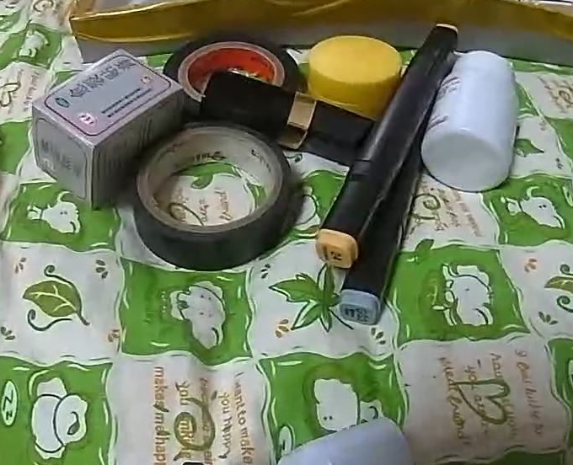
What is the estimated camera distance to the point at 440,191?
200 mm

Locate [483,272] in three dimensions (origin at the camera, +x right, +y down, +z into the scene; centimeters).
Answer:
(6.9, 1.2, 17.2)

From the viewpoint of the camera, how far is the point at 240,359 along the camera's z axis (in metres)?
0.15

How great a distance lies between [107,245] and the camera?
6.91 inches

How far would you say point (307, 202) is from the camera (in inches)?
7.70

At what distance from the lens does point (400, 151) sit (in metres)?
0.18

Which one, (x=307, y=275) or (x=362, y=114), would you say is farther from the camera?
(x=362, y=114)

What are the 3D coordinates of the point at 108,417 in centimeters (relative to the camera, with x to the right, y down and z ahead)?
(-5.3, 5.1, 13.7)

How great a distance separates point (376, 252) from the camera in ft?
0.56

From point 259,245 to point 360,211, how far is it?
37 millimetres

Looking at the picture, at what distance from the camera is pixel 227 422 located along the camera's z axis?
0.463 feet

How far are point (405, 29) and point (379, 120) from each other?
83 millimetres

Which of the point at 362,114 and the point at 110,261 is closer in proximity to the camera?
the point at 110,261

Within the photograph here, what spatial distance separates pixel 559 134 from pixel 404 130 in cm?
8.6

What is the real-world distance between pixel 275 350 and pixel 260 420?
0.076ft

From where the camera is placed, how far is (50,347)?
0.491ft

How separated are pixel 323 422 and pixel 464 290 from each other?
6.7 centimetres

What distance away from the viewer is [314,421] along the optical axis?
0.14 meters

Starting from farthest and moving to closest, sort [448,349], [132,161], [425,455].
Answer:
1. [132,161]
2. [448,349]
3. [425,455]

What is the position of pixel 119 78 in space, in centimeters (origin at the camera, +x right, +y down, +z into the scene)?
(-6.1, -5.9, 18.0)

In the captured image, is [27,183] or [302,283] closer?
[302,283]

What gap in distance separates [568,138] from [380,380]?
0.493 feet

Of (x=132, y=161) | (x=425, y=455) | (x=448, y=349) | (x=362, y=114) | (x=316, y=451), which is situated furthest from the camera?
(x=362, y=114)
